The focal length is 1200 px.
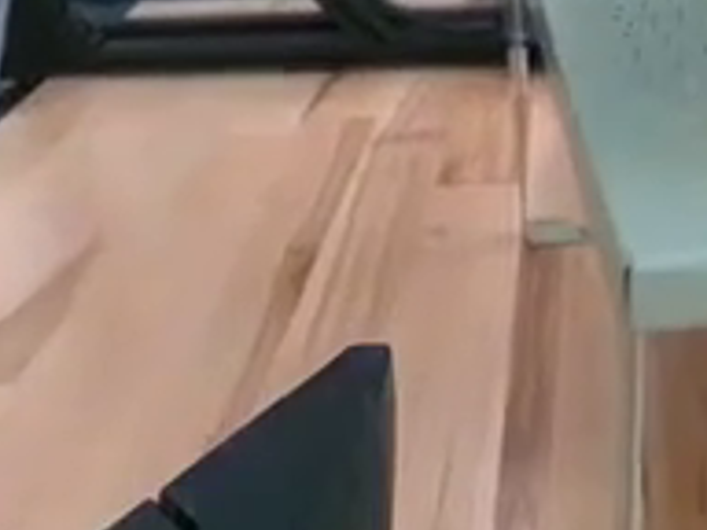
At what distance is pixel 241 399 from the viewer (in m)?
0.44

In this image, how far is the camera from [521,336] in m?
0.46

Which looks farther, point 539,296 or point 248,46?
point 248,46

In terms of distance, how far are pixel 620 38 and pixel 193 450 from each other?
0.21 metres

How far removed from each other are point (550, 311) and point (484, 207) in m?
0.10

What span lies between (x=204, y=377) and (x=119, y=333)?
5.6cm

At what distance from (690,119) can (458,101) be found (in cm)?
47.6

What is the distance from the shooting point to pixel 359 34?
78.4 cm

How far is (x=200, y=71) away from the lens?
796mm

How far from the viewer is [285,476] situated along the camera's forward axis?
8.0cm

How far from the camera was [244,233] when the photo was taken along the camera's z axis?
0.56 metres

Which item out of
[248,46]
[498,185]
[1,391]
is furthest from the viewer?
[248,46]

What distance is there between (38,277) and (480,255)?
0.19 m

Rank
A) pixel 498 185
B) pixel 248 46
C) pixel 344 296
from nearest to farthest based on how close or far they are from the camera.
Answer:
pixel 344 296 < pixel 498 185 < pixel 248 46

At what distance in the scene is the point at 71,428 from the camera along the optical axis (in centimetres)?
43.2

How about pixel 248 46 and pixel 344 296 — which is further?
pixel 248 46

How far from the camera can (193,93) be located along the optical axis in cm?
76.2

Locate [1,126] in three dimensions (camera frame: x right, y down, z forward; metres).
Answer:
(-0.206, -0.083, 0.734)

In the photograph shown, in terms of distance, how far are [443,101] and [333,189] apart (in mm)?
136

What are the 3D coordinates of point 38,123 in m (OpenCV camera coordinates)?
(-0.185, -0.085, 0.735)

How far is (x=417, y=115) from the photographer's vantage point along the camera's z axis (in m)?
0.68

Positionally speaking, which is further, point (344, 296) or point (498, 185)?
point (498, 185)

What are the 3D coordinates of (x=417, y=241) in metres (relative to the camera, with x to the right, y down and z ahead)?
(0.030, -0.011, 0.538)
